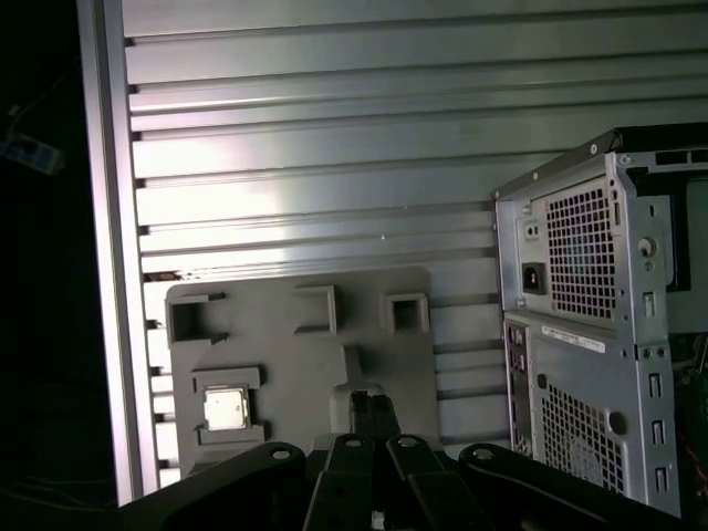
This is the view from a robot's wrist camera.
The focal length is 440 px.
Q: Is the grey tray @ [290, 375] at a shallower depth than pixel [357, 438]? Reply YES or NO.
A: NO
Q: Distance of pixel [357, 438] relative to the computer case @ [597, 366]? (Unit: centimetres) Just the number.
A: 17.4
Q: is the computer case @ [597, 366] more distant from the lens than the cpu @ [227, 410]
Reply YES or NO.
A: NO
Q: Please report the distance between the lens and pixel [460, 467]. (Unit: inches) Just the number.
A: 4.1
